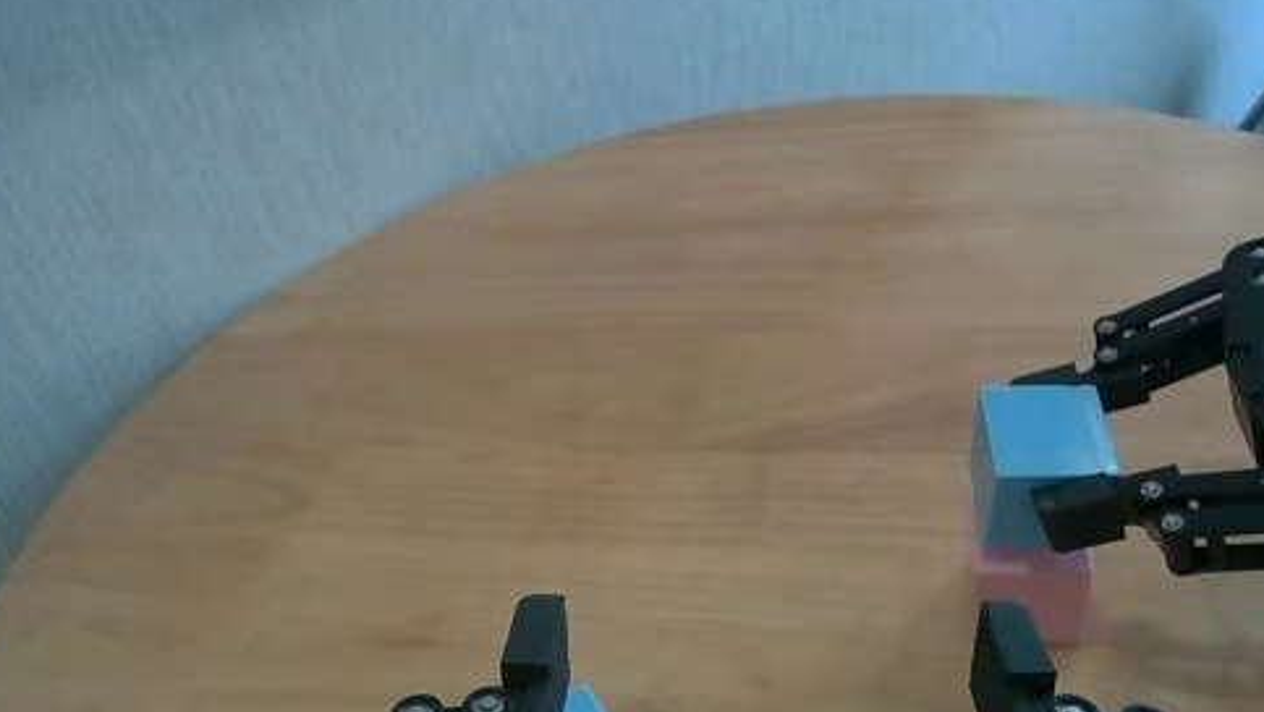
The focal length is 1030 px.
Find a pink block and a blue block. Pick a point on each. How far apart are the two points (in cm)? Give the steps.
Pink block: pixel (1048, 582), depth ~ 26.7 cm
Blue block: pixel (1042, 435), depth ~ 25.7 cm
Gap in the image plane ~ 3.9 cm
Depth gap = 26.7 - 25.7 = 1.0 cm
Distance = sqrt(gap in the image plane**2 + depth gap**2) = sqrt(3.9**2 + 1.0**2) = 4.0 cm
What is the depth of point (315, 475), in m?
0.39
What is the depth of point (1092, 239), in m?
0.44
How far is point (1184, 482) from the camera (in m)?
0.23
